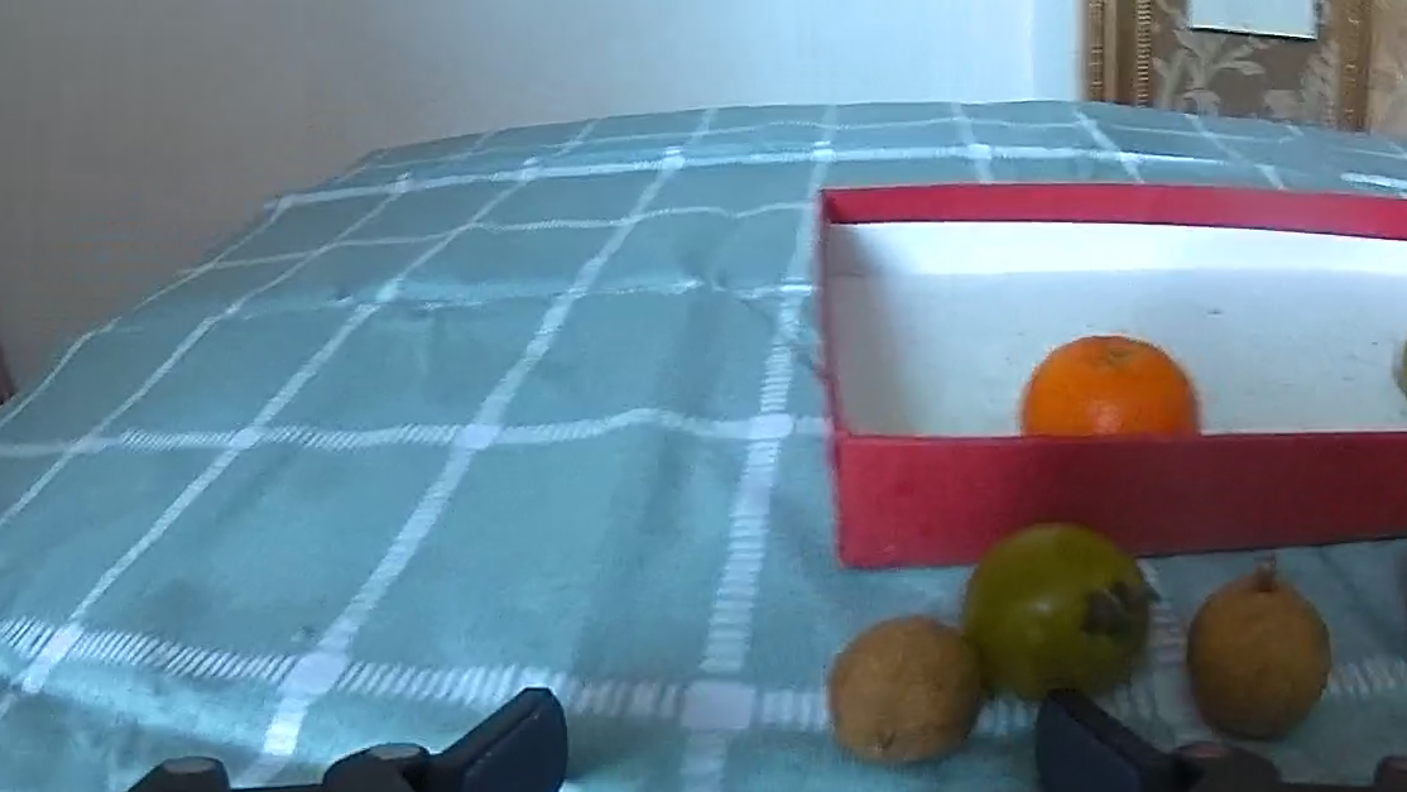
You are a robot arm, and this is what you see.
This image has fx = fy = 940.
### To slide the smaller orange near (1099, 384) toward the centre of the photo, which side of it should I push, left or right?
right

### If the red box near (1288, 305) were dragged vertically to the bottom of the photo, would the bottom-left quarter contain it?
no

